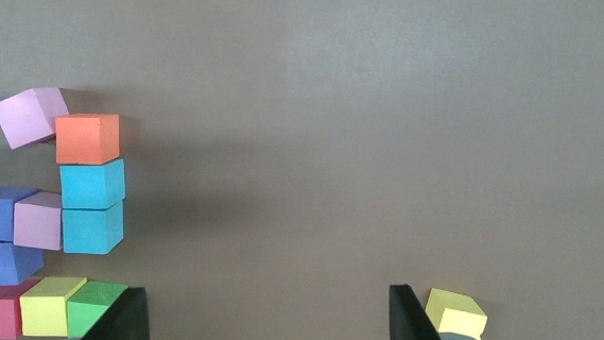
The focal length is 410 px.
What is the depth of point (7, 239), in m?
0.56
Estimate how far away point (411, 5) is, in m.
0.57
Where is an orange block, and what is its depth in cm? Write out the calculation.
Location: (87, 136)
Opposite edges: (88, 114), (88, 164)
Size in pixels = 164 − 114 = 50 px
True size ≈ 6.6 cm
Distance = focal length × true size ÷ size in pixels = 410 × 6.6 ÷ 50 = 54.1 cm
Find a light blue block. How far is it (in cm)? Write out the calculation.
Location: (95, 188)
Opposite edges: (91, 166), (95, 210)
Size in pixels = √((95 − 91)² + (210 − 166)²) = 44 px
True size ≈ 5.9 cm
Distance = focal length × true size ÷ size in pixels = 410 × 5.9 ÷ 44 = 55.0 cm
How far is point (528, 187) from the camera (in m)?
0.60
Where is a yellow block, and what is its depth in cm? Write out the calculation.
Location: (45, 301)
Opposite edges: (53, 277), (53, 336)
Size in pixels = 336 − 277 = 59 px
True size ≈ 8.2 cm
Distance = focal length × true size ÷ size in pixels = 410 × 8.2 ÷ 59 = 57.0 cm
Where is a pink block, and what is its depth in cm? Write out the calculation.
Location: (26, 115)
Opposite edges: (23, 91), (43, 139)
Size in pixels = √((43 − 23)² + (139 − 91)²) = 52 px
True size ≈ 6.5 cm
Distance = focal length × true size ÷ size in pixels = 410 × 6.5 ÷ 52 = 51.2 cm
